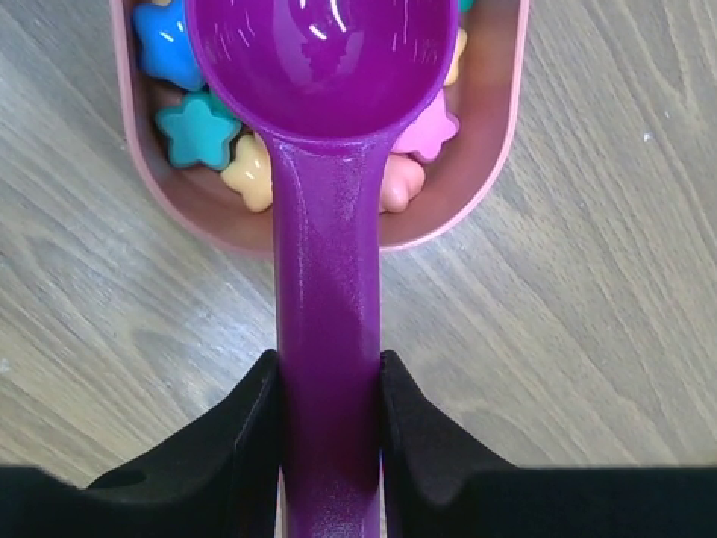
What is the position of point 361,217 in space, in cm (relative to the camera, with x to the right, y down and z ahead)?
(0.1, -1.1, 12.4)

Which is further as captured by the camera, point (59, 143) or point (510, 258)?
point (510, 258)

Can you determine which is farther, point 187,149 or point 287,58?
point 187,149

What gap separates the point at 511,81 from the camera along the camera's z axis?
16.3cm

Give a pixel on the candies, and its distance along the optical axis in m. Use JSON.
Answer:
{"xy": [197, 131], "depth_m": 0.173}

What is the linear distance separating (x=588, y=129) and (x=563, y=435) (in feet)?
0.457

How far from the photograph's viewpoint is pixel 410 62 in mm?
126

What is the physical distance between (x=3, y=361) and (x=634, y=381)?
258 mm

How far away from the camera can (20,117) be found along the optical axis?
0.573ft

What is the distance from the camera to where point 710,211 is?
0.245 m

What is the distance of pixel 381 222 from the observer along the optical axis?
185mm

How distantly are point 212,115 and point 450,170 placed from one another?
73 mm

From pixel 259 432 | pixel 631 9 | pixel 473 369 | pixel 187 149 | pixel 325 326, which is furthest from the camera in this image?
pixel 473 369

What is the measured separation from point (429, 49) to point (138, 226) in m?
0.115

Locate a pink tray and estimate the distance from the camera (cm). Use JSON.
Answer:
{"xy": [517, 70], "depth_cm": 16.3}

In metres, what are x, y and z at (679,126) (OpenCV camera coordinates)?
(0.123, -0.054, 0.228)

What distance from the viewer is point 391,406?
0.345ft

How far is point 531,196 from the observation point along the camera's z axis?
0.223 m

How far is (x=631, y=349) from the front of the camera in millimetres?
263

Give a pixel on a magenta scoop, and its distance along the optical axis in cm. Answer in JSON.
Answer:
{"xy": [323, 41], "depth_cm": 12.8}
